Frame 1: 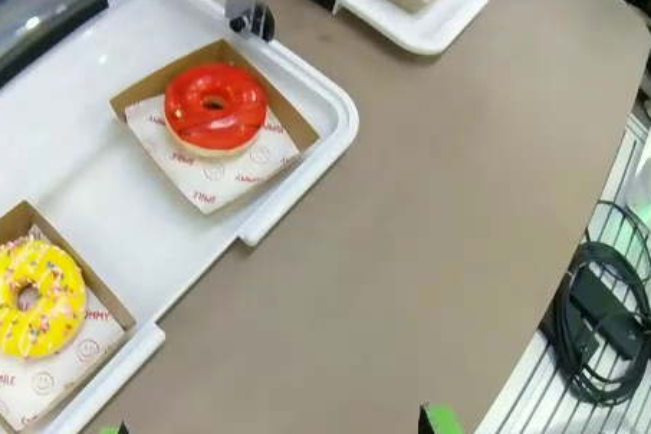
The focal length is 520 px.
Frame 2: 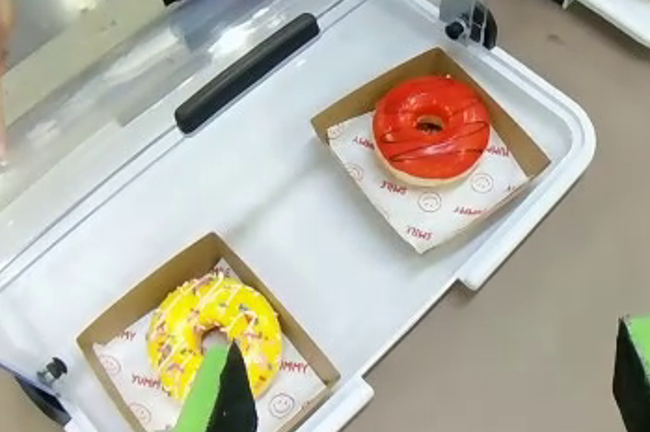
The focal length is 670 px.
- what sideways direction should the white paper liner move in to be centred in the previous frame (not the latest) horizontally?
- Right
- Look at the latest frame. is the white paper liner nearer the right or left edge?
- Right
